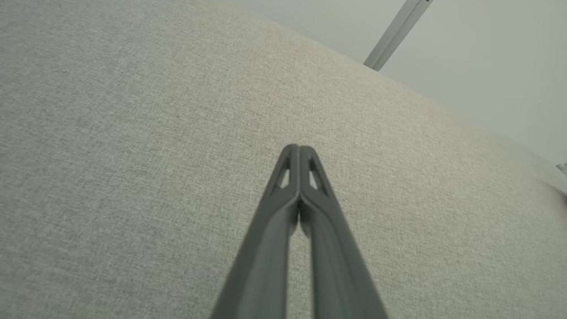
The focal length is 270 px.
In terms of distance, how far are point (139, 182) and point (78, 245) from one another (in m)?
0.04

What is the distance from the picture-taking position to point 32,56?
7.78 inches

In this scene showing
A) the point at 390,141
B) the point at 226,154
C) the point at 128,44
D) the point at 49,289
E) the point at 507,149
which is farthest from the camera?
the point at 507,149

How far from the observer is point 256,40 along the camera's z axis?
0.34 metres

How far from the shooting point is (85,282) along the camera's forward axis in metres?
0.14

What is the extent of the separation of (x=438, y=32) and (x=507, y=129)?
0.48 meters

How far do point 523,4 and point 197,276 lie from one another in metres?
0.94

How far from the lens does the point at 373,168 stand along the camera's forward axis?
264 millimetres

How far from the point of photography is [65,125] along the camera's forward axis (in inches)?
6.91

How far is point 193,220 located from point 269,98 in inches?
5.59

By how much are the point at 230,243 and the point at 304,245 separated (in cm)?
5.2

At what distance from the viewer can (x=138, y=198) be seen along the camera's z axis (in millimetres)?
169

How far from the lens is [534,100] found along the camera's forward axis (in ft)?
2.69

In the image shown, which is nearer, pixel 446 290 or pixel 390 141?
pixel 446 290

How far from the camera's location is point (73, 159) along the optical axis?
0.17 m

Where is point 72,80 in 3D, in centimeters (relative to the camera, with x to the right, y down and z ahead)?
(-15.5, -5.9, 19.7)

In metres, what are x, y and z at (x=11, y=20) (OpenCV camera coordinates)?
(-0.227, -0.115, 0.213)

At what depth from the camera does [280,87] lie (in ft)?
0.94

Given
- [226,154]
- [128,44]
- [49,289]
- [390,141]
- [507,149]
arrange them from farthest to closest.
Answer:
[507,149] → [390,141] → [128,44] → [226,154] → [49,289]

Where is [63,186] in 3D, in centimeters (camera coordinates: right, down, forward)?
(-12.6, 1.6, 15.7)

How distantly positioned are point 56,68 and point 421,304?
325mm

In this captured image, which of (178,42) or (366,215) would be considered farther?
(178,42)

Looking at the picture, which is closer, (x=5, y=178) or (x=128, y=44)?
(x=5, y=178)
